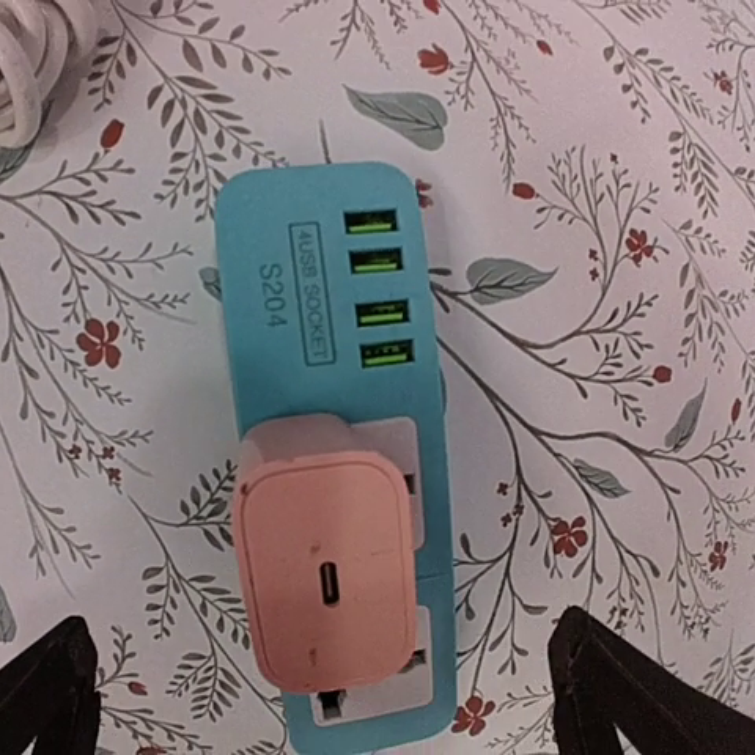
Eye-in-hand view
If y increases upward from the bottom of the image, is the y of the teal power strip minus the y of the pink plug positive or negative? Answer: positive
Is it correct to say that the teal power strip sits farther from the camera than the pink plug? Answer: yes
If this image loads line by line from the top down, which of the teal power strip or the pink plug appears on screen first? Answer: the teal power strip
